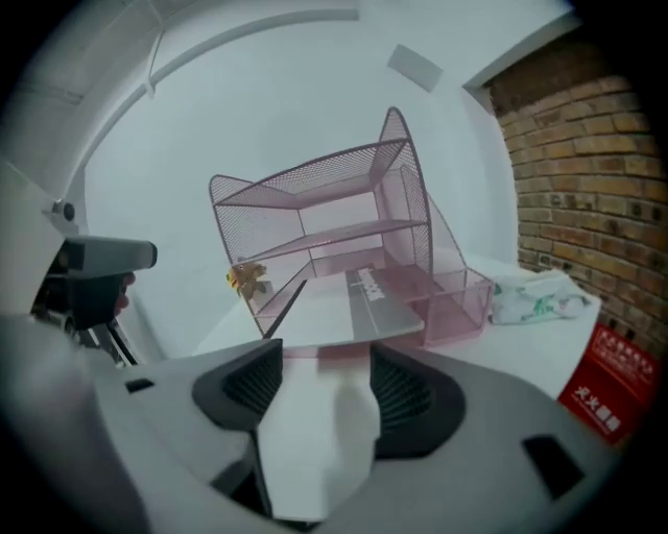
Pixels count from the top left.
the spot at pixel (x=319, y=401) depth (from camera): 147 millimeters
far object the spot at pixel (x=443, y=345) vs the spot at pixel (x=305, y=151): the spot at pixel (x=305, y=151)
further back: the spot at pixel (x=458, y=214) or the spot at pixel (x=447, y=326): the spot at pixel (x=458, y=214)
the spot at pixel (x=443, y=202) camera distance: 532 millimeters
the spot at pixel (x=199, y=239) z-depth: 546 millimeters
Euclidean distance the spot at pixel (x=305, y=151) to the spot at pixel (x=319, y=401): 665 millimeters
